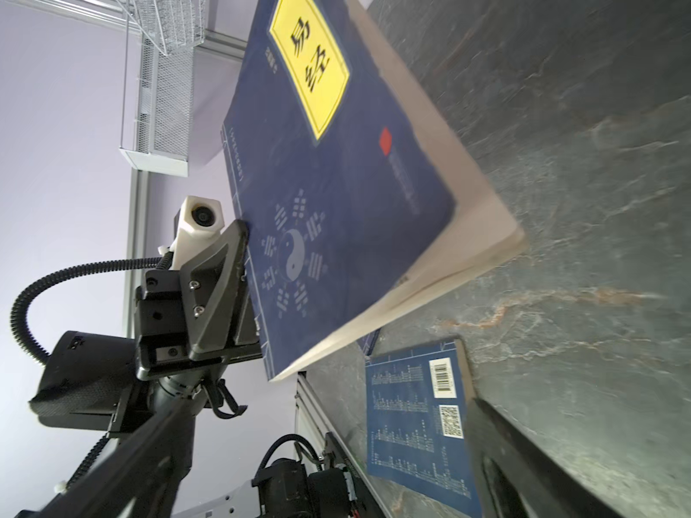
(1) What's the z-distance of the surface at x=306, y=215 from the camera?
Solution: 13.5 cm.
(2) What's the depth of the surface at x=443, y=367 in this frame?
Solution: 30.0 cm.
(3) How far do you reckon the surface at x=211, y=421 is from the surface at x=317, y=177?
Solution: 72.6 cm.
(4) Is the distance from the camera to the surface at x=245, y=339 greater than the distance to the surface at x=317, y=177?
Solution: Yes.
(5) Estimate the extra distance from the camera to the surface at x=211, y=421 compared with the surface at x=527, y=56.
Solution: 42.4 cm.
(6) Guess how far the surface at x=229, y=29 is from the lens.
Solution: 60.6 cm.
